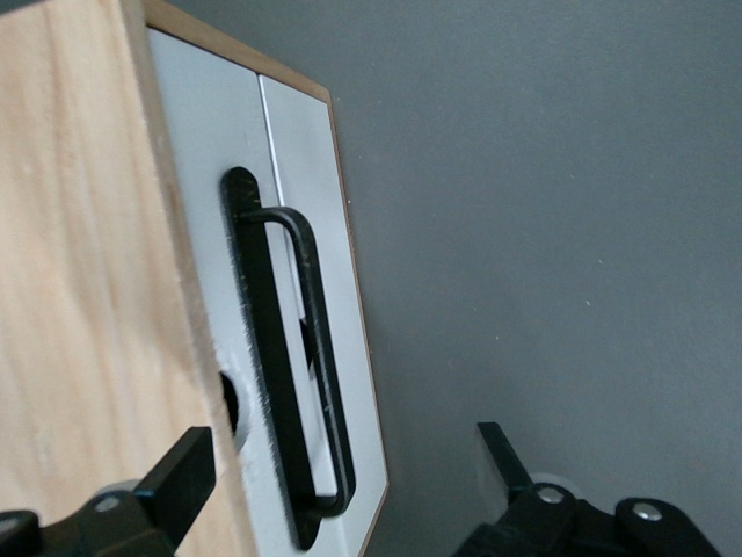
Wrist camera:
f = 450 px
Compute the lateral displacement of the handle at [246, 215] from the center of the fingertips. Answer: About 5.1 cm to the left.
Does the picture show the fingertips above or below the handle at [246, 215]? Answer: The fingertips appear below the handle at [246, 215] in the picture.
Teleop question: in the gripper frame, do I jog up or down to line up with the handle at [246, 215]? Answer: Go up.
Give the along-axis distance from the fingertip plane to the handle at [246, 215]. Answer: Estimated 5.8 cm.
